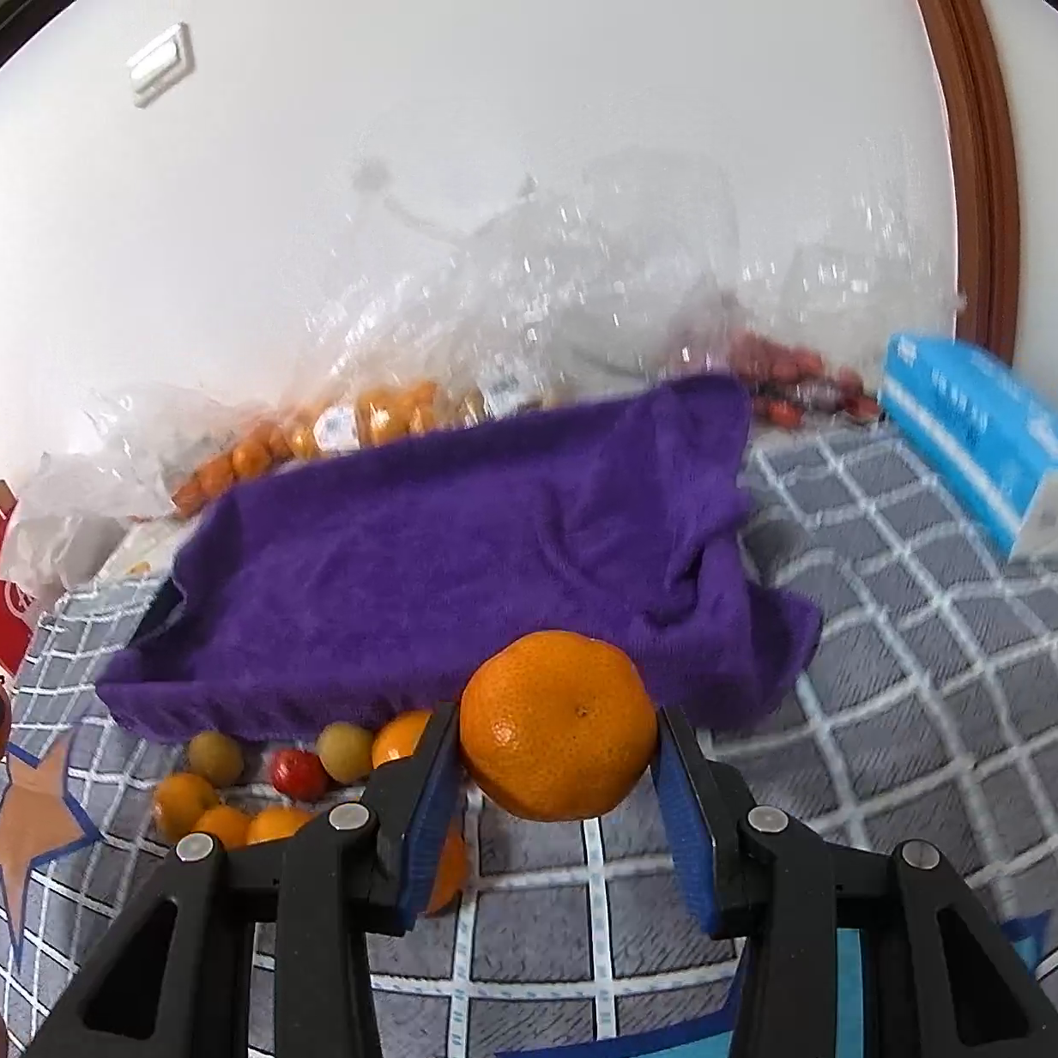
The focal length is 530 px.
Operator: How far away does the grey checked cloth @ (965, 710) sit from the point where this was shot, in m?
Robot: It's roughly 0.149 meters from the lens.
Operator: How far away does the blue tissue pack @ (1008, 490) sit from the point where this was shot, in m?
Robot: It's roughly 0.186 meters from the lens.
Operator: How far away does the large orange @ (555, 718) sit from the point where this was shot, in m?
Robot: It's roughly 0.103 meters from the lens.
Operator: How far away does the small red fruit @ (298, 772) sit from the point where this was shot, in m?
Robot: It's roughly 0.182 meters from the lens.
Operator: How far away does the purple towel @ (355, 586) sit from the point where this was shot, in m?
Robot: It's roughly 0.283 meters from the lens.
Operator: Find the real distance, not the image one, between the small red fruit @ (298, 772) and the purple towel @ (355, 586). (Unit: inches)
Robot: They're about 4.9 inches apart.
